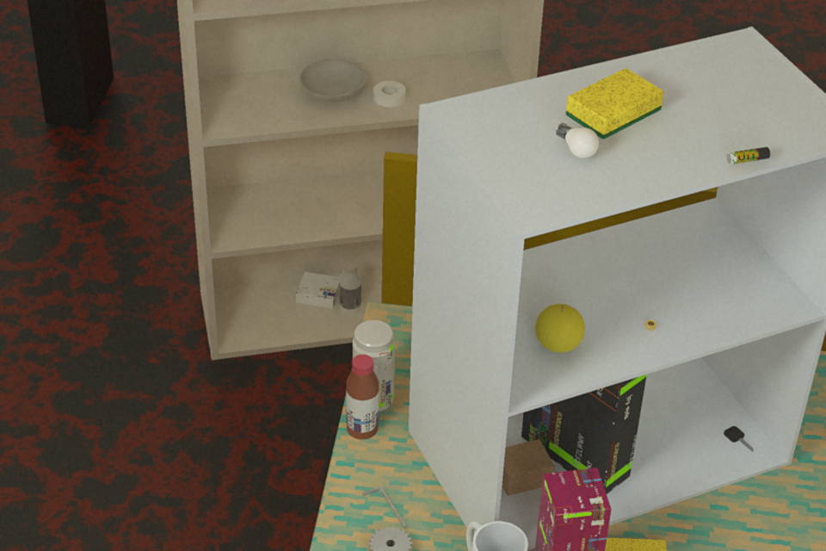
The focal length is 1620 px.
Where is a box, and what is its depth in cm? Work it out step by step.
Location: (525, 467)
Opposite edges: (520, 443), (531, 489)
Apparent size = √((531 - 520)² + (489 - 443)²) = 47 px
True size ≈ 6.6 cm
Distance from the camera = focal length × true size / apparent size = 1620 × 6.6 / 47 = 227.5 cm
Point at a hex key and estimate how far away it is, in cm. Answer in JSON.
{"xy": [388, 501], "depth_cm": 224.7}
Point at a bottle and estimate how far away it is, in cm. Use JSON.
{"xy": [362, 399], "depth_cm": 228.6}
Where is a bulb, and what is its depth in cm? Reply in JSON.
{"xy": [579, 139], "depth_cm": 188.4}
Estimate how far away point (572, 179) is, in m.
1.88
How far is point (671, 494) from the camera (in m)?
2.27
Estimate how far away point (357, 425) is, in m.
2.32
